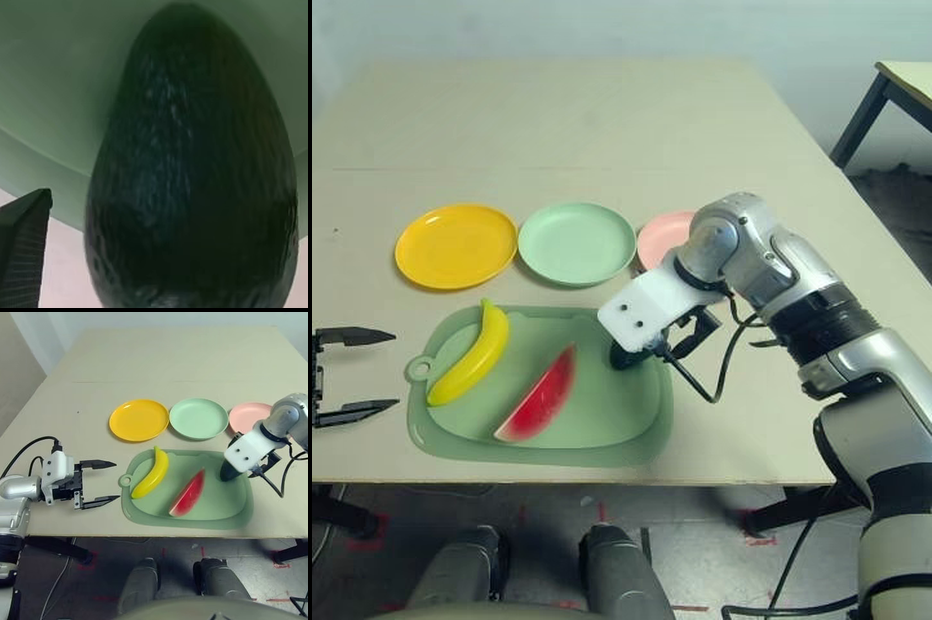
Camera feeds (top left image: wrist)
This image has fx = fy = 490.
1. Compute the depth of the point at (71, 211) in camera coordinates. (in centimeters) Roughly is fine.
Somewhere near 16 centimeters.
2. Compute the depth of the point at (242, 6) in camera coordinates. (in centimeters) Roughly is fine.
Somewhere near 14 centimeters.
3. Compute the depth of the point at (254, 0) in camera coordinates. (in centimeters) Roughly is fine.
Somewhere near 14 centimeters.
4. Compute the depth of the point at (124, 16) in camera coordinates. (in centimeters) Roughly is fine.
Somewhere near 14 centimeters.
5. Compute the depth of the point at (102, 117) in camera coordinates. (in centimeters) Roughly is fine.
Somewhere near 15 centimeters.
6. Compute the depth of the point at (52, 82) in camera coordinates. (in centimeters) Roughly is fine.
Somewhere near 14 centimeters.
